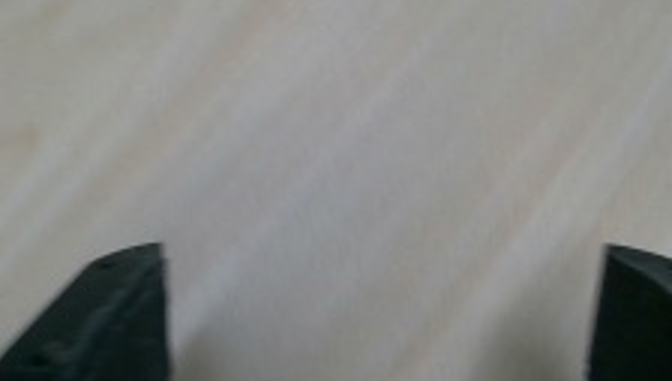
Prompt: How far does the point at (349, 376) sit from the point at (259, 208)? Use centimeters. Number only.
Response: 3.6

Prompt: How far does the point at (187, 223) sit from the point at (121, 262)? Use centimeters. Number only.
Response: 3.7

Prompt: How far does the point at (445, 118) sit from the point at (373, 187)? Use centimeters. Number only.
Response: 2.2

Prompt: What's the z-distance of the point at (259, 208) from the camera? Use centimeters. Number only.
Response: 12.4

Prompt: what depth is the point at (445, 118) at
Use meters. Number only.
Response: 0.135

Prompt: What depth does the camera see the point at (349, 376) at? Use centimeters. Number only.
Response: 10.8

